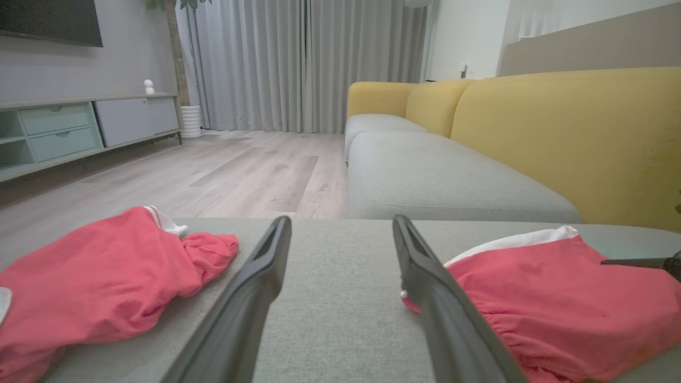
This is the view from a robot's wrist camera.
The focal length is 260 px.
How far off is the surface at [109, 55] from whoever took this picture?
83.5 inches
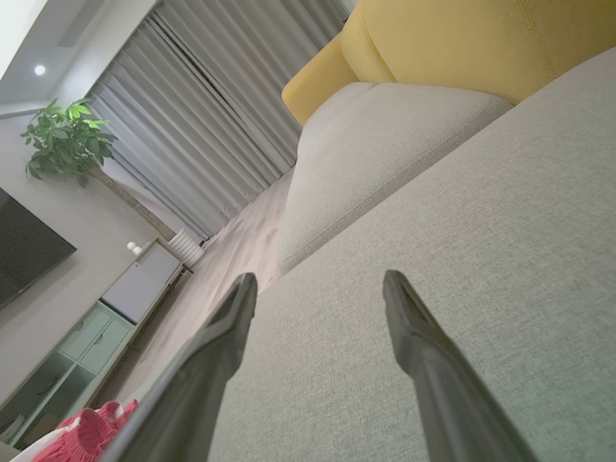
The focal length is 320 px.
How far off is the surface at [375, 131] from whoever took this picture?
32.1 inches
